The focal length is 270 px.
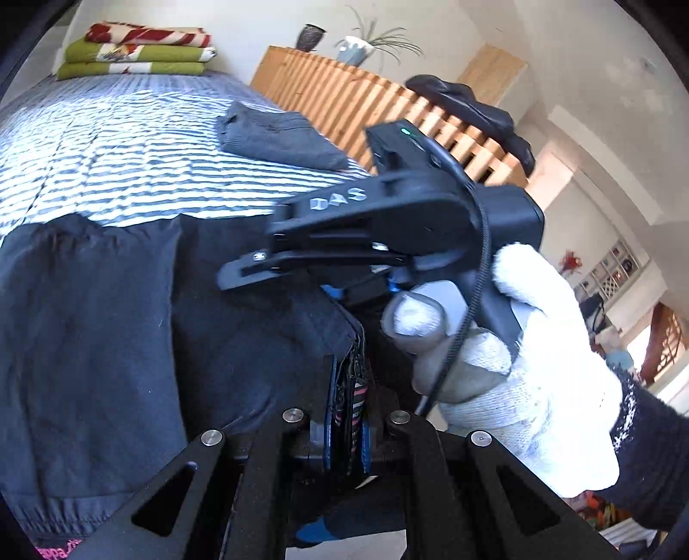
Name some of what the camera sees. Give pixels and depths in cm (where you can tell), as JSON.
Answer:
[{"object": "pants", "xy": [107, 323]}, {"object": "wooden slatted rail", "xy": [387, 112], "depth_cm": 60.8}, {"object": "folded grey garment", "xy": [275, 142], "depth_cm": 40.3}]

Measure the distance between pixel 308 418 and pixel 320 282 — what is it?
14.0cm

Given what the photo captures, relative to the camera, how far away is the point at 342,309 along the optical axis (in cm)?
20.3

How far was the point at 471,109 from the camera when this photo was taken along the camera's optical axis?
42.8cm

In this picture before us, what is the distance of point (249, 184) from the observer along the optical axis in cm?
33.5

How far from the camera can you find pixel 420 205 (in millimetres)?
98

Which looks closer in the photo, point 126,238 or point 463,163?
point 126,238

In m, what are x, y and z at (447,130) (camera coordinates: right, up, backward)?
(0.240, 0.385, -0.510)

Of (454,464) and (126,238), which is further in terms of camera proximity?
(126,238)

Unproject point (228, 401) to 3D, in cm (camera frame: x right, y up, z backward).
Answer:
(-7.2, -6.7, -14.1)

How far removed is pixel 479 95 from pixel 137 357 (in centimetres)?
284.6

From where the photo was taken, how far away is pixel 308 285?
0.685ft

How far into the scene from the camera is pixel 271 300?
198mm

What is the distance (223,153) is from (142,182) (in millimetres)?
167

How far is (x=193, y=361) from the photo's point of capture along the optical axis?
14.4 cm

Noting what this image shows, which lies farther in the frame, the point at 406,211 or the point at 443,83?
the point at 443,83

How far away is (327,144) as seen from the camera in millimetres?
515

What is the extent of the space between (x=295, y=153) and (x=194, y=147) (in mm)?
183
